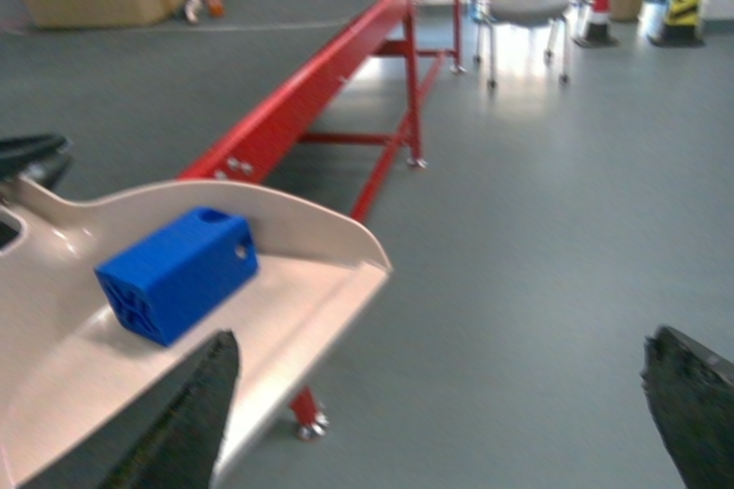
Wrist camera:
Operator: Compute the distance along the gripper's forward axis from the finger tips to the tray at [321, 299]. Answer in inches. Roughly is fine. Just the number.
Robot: 7
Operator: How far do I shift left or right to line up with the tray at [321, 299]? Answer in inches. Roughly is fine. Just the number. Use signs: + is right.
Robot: -2
